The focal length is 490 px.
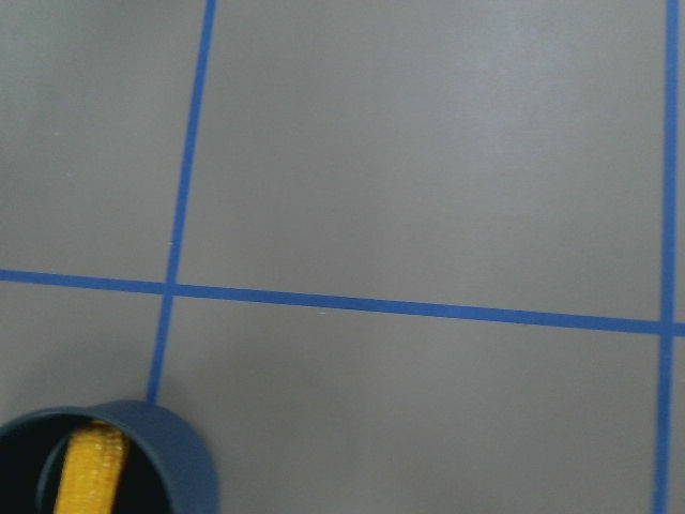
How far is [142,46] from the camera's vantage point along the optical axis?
461 mm

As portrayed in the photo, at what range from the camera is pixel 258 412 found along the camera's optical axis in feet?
1.300

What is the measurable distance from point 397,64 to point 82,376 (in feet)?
1.244

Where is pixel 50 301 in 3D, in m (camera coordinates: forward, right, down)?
(0.432, -0.256, 0.040)

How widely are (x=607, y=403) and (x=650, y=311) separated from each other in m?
0.077

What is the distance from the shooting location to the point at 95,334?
1.387 feet

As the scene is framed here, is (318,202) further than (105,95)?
No

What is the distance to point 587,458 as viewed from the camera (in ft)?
1.192

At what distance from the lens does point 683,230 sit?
1.246 ft

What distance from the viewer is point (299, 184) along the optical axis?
1.384 feet

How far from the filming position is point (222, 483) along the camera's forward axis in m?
0.391

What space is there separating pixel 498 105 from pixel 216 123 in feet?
0.799

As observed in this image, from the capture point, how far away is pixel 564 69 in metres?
0.410

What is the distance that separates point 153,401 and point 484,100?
1.222ft

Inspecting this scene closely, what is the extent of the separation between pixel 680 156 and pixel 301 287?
1.046ft

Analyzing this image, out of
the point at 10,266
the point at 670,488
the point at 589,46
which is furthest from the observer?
the point at 10,266

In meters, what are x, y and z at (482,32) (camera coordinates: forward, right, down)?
(0.423, 0.120, -0.191)

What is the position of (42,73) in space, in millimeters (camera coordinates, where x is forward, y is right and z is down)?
(470, -287, -174)

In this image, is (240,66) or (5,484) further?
(240,66)

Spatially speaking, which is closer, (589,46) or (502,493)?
(502,493)

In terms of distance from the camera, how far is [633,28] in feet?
1.340

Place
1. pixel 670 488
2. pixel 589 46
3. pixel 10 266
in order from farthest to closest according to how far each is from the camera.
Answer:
1. pixel 10 266
2. pixel 589 46
3. pixel 670 488

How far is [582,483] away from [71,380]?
415 millimetres
